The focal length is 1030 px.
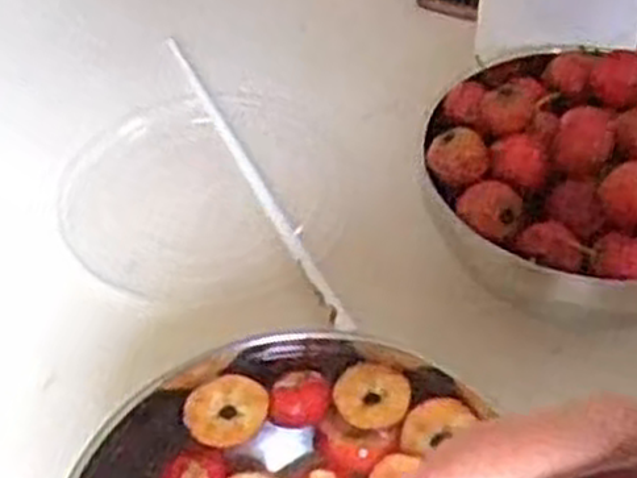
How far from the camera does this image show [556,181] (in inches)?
16.30

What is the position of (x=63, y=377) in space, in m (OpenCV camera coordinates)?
(-0.106, 0.057, 0.442)

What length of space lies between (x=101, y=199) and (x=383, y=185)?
14.1 cm

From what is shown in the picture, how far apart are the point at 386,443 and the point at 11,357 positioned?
0.595 feet

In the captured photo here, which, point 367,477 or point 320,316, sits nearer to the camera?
point 367,477

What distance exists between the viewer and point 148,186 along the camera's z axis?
0.505 metres

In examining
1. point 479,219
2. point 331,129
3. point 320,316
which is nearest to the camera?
point 479,219

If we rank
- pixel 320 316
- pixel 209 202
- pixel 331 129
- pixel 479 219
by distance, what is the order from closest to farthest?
1. pixel 479 219
2. pixel 320 316
3. pixel 209 202
4. pixel 331 129

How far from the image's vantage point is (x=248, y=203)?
0.493 meters

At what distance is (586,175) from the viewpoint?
40.9 cm

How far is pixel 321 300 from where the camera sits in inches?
17.78

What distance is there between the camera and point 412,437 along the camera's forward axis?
353mm

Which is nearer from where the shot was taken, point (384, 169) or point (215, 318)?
point (215, 318)

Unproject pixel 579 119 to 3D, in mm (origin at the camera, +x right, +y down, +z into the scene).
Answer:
(108, -49, 417)

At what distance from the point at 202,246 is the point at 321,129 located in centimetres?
10.8

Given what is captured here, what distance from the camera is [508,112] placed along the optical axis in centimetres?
43.6

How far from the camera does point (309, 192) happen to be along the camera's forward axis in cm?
51.5

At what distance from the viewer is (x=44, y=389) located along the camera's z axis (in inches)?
17.23

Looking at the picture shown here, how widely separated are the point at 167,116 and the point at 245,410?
0.228 m

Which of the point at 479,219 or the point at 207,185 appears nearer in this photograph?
the point at 479,219

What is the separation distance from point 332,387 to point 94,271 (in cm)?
15.7

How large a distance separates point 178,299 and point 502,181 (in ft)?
0.501

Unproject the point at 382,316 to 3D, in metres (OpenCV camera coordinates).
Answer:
(0.030, 0.036, 0.476)
